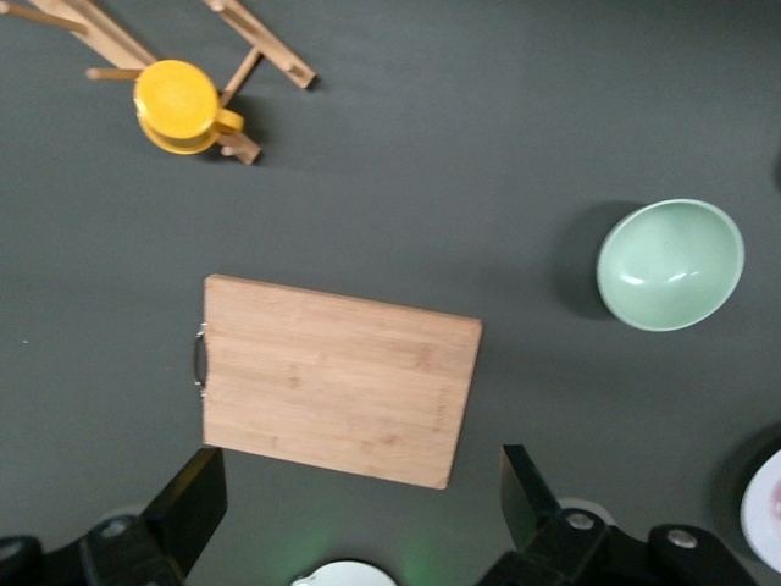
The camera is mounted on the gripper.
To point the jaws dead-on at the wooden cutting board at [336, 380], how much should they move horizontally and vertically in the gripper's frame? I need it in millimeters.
left: 62 mm and down: 77 mm
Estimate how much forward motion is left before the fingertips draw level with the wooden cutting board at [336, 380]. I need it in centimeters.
41.9 cm
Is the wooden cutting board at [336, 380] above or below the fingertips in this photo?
above
